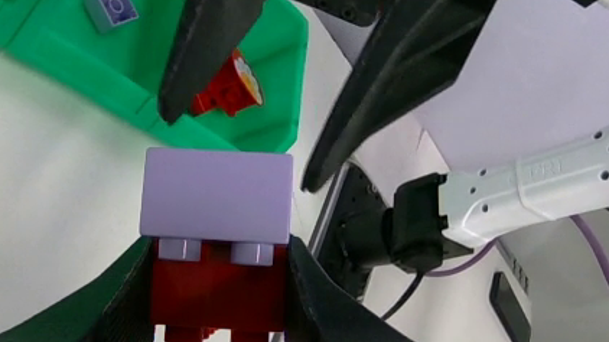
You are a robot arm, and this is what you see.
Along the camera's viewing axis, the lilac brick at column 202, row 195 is 12 centimeters out.
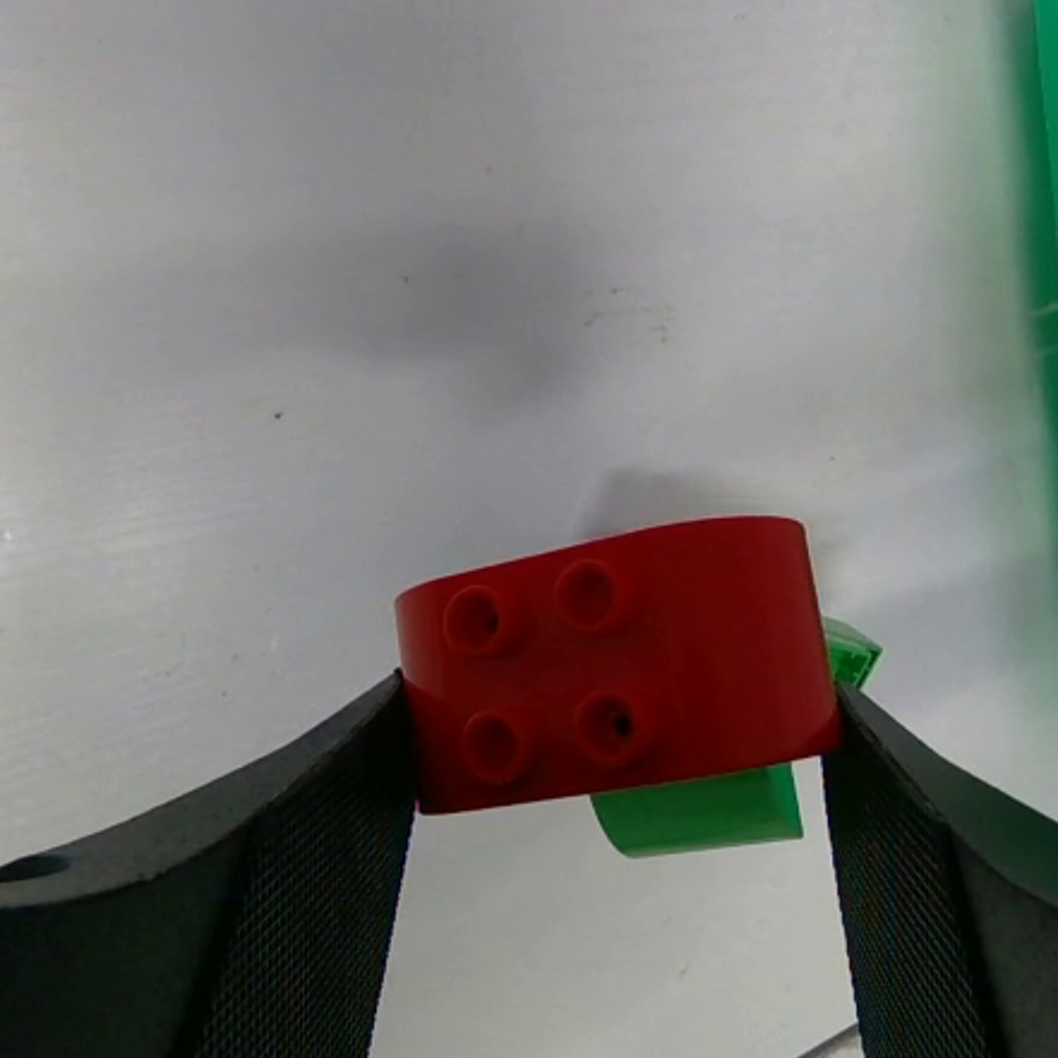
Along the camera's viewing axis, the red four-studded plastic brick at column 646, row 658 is 12 centimeters out.
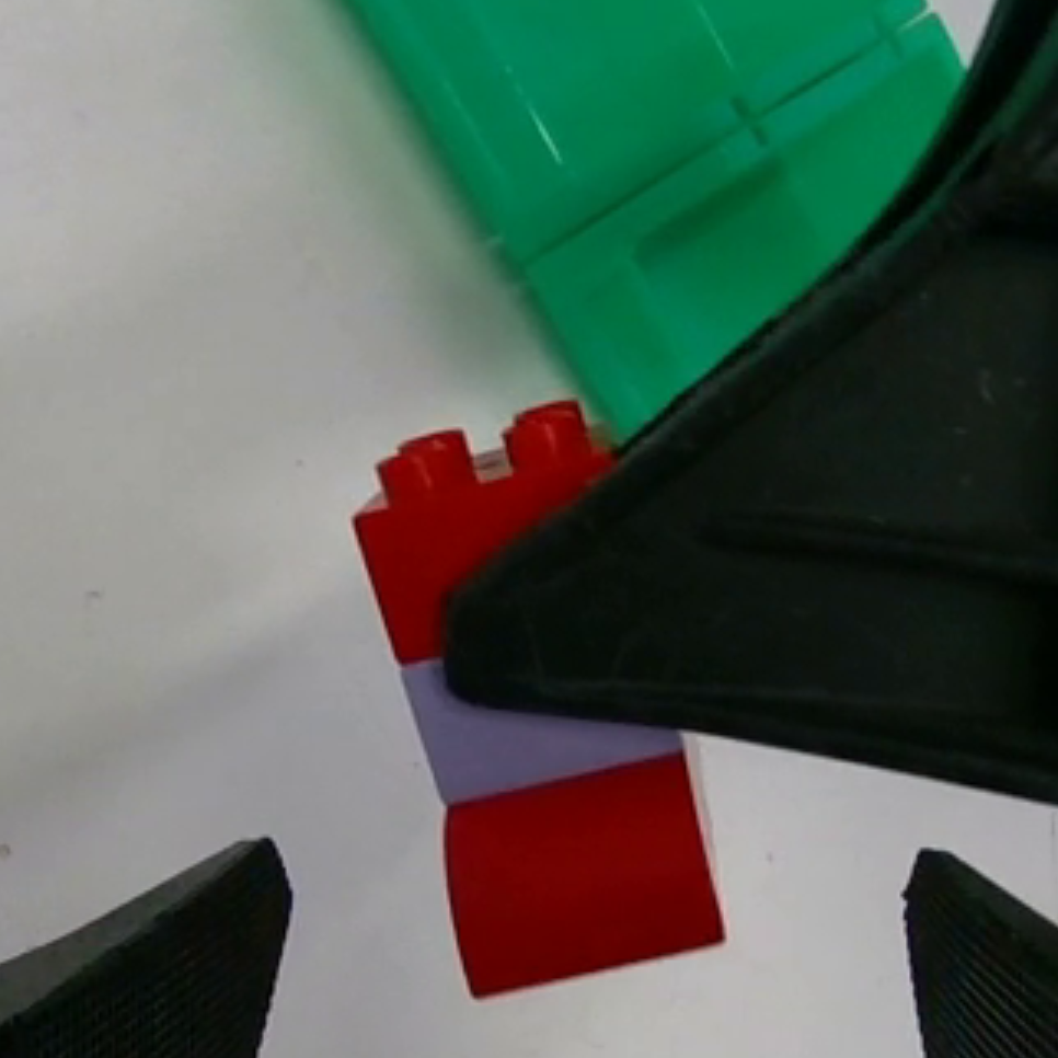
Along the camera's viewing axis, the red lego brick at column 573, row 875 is 15 centimeters out.
